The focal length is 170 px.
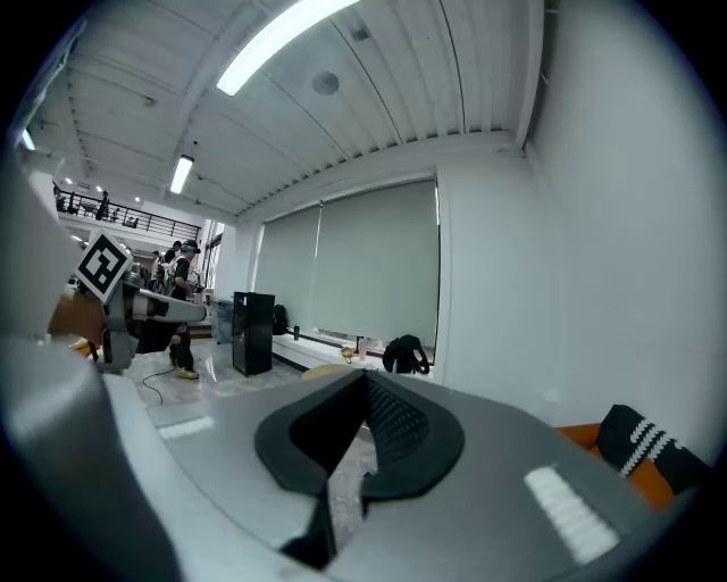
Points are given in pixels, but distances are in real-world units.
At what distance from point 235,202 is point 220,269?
2.086m

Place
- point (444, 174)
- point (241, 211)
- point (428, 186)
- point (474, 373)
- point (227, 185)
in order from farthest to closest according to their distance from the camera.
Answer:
point (241, 211)
point (227, 185)
point (428, 186)
point (444, 174)
point (474, 373)

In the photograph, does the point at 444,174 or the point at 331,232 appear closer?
the point at 444,174

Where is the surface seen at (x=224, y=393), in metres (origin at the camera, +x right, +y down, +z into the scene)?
(-1.455, 1.075, 1.292)

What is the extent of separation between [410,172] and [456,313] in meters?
1.639

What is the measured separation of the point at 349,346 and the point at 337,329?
0.266 meters

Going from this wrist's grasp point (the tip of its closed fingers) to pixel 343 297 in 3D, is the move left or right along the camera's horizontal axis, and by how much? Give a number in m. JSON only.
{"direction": "left", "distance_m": 0.289}

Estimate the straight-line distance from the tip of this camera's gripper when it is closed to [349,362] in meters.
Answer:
1.809

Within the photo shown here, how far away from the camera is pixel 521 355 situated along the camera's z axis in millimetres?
1088

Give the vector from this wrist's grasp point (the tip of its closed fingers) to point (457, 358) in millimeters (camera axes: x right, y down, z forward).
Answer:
(792, 555, 1229)

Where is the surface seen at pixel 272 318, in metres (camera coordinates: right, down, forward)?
(-1.265, 0.402, 2.110)

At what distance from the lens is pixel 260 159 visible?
183.5 centimetres

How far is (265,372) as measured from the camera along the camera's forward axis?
1.980m

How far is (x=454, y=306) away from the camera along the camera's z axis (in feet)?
4.574

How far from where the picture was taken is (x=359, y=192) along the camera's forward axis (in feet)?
7.140

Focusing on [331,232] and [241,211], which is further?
[241,211]

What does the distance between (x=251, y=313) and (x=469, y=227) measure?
2492 mm

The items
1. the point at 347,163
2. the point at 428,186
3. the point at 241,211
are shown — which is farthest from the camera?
the point at 241,211

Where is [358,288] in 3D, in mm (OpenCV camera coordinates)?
(-103, -7, 2090)

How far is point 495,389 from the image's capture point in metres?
1.149

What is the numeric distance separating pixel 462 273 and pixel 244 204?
423.6cm

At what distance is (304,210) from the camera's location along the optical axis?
2677 millimetres

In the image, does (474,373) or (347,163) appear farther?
(347,163)

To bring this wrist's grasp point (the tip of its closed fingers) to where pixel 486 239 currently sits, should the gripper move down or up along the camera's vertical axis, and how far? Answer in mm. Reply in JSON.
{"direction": "up", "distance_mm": 489}

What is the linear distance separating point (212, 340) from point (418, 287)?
13.247ft

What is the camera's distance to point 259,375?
1867 mm

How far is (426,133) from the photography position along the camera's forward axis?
1.446 m
